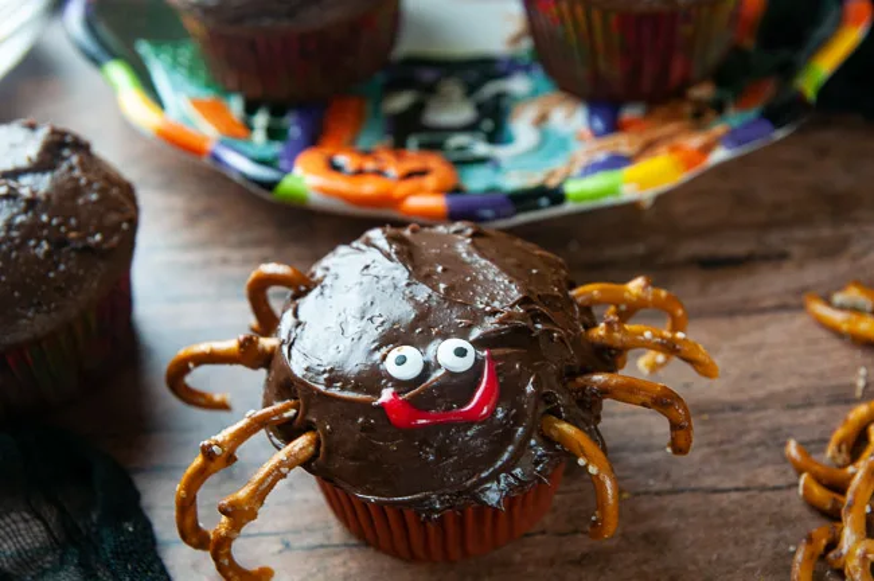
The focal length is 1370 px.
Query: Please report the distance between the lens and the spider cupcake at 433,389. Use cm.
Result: About 28.8 centimetres.
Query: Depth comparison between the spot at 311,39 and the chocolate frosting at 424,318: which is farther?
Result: The spot at 311,39.
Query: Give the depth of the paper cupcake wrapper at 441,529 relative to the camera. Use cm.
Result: About 31.3 centimetres.
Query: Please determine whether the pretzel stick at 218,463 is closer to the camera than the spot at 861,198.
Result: Yes.
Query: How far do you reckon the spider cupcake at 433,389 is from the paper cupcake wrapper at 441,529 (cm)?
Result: About 4.2 centimetres.
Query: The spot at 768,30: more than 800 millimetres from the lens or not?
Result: No.
